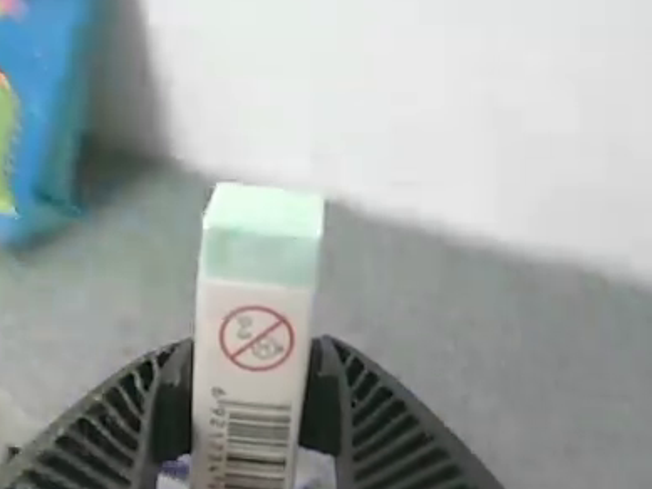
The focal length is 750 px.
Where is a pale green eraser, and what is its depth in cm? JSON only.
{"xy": [262, 233], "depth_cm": 10.3}
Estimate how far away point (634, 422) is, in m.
0.40
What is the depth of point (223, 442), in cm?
11.7
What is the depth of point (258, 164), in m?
0.65
